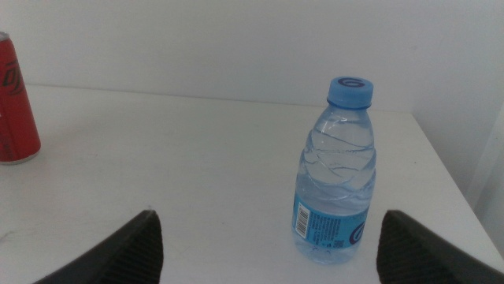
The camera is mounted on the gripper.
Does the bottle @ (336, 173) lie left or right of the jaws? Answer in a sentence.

Aligning the TCP with the bottle @ (336, 173) requires a shift to the right.

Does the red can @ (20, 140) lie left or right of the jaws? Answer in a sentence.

Aligning the TCP with the red can @ (20, 140) requires a shift to the left.

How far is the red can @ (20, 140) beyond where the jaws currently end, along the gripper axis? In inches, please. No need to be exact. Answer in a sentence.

Only counting the approach direction, the red can @ (20, 140) is forward of the fingertip plane by 12 in.

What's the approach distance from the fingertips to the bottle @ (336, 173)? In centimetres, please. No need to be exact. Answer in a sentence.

Along the tool axis, the bottle @ (336, 173) sits beyond the tool tip by 14 cm.

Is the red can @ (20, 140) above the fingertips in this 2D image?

Yes.

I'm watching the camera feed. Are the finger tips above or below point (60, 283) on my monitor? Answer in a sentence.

In the image, the finger tips are above point (60, 283).

